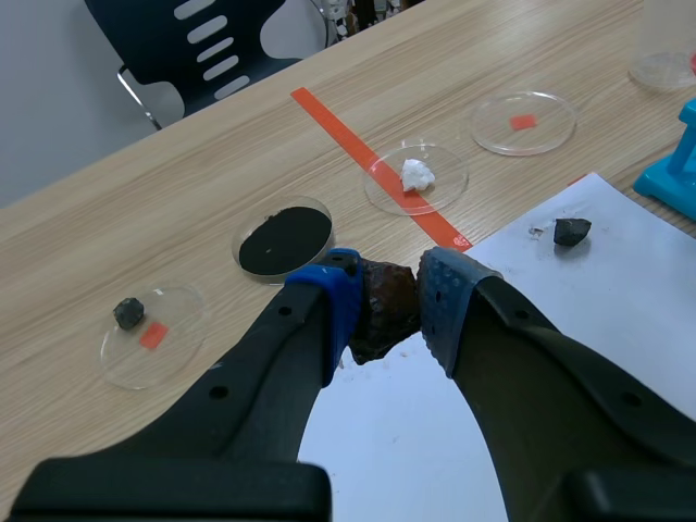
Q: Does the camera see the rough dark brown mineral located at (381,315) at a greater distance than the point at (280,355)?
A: yes
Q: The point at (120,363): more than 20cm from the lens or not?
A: yes
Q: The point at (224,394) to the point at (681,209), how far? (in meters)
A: 0.342m
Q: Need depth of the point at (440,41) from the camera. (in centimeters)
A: 51.8cm
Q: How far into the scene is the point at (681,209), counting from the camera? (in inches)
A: 11.7in
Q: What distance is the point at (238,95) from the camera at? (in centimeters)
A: 54.4cm
